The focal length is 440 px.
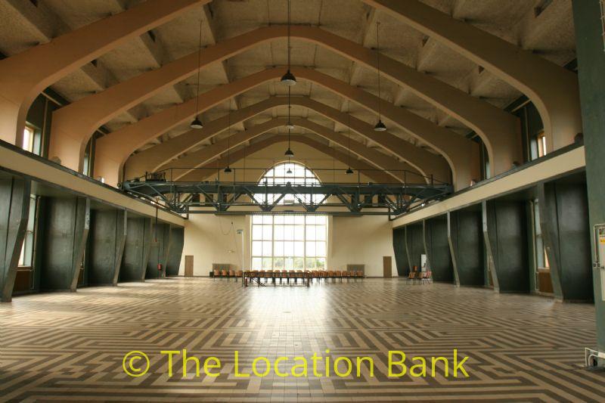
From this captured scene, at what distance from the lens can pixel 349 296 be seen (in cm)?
1695

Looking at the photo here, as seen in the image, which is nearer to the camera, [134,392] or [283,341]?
[134,392]

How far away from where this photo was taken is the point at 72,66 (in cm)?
1411

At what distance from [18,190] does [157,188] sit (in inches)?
381

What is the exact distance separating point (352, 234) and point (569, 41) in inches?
880

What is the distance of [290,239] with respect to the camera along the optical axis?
1383 inches

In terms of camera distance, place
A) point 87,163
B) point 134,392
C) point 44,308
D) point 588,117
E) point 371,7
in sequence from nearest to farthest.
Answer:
point 134,392 < point 588,117 < point 44,308 < point 371,7 < point 87,163

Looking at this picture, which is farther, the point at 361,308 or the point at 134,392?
the point at 361,308

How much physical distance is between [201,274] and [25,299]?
777 inches

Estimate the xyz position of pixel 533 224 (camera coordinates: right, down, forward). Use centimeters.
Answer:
(1012, 103, 1923)

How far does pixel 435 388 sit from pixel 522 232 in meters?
16.9

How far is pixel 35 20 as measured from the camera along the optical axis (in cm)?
1324

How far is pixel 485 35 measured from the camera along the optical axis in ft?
48.0

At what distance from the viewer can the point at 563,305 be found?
13688 mm

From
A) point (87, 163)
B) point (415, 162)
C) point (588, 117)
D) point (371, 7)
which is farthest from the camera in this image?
point (415, 162)

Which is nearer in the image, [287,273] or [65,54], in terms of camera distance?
[65,54]

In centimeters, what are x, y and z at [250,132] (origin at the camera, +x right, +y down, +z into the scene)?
(-348, -463, 2953)

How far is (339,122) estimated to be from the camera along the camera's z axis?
25688mm

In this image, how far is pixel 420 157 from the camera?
25219 mm

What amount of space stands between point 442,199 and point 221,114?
44.8 feet

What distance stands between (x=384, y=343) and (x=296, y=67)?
690 inches

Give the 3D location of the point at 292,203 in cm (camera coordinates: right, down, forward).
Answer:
(-55, 8, 2355)

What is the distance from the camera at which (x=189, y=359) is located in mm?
6184
